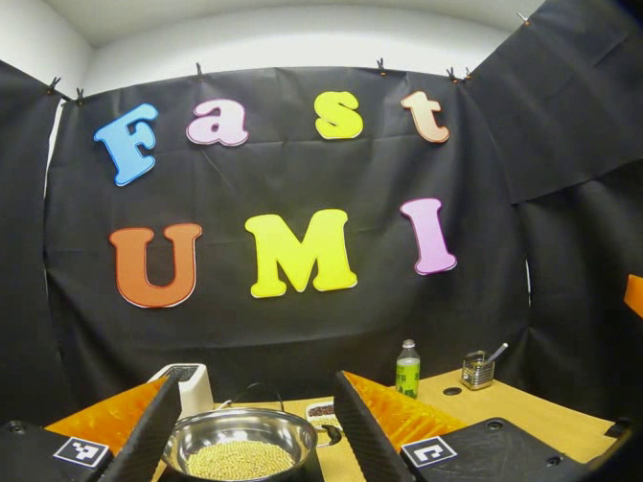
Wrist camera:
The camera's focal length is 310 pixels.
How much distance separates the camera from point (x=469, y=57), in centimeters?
158.4 centimeters

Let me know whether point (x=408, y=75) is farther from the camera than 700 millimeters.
Yes

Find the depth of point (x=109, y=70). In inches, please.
49.4 inches

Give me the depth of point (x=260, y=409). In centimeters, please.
47.5 centimeters

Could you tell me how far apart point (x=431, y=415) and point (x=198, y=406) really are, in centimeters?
65.2 centimeters

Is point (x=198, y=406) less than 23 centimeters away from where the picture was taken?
No

